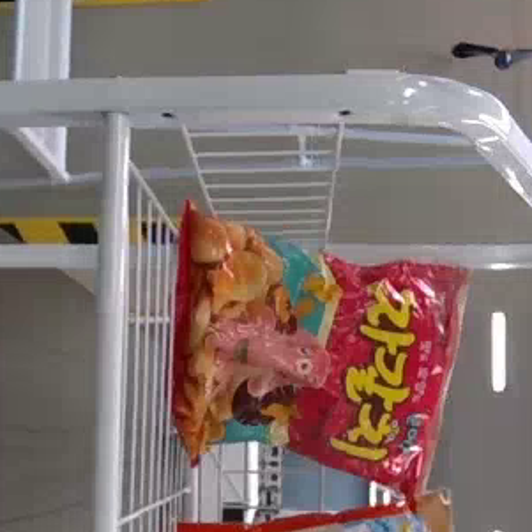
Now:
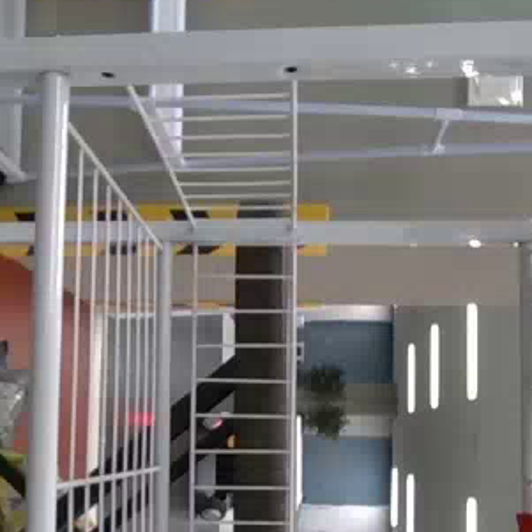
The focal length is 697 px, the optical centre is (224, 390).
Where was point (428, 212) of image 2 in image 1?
[412, 225]
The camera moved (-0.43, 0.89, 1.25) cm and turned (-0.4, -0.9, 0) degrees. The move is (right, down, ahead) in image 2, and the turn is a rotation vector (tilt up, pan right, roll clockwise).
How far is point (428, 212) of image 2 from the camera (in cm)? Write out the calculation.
Match in image 1: (412, 225)
Lens distortion: small
Without the rotation = (412, 225) rotated by (0.4, 0.9, 0) degrees = (424, 219)
Parallax in y = 219 − 212 = 7 px, too small to triangulate
Depth ≈ 152.2 cm
